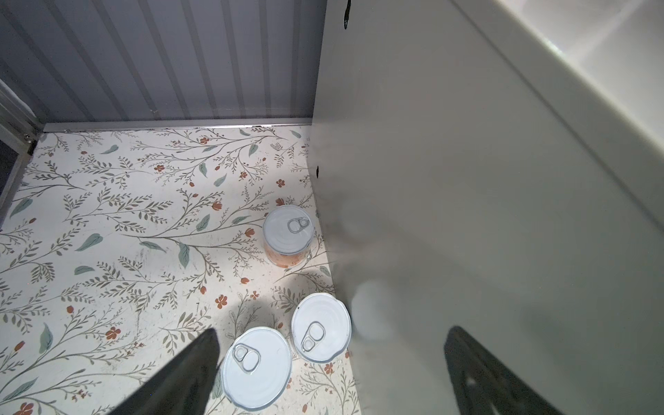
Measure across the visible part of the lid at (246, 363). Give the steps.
Real size ≈ 7.4 cm
Edges: (225, 354), (287, 382)
Apparent size = √((287 − 225)² + (382 − 354)²) = 68 px
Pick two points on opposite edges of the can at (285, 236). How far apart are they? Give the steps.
Real size ≈ 7.2 cm
Edges: (263, 238), (314, 234)
Apparent size = √((314 − 263)² + (238 − 234)²) = 51 px
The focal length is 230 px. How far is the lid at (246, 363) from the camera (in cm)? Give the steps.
Depth = focal length × real size / apparent size = 230 × 7.4 / 68 = 25.0 cm
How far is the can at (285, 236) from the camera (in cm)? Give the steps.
Depth = focal length × real size / apparent size = 230 × 7.2 / 51 = 32.5 cm
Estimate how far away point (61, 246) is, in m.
0.33
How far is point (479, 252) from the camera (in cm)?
10.7
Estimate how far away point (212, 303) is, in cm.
33.1
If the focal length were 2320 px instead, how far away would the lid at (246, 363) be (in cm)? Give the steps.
Depth = focal length × real size / apparent size = 2320 × 7.4 / 68 = 252.5 cm
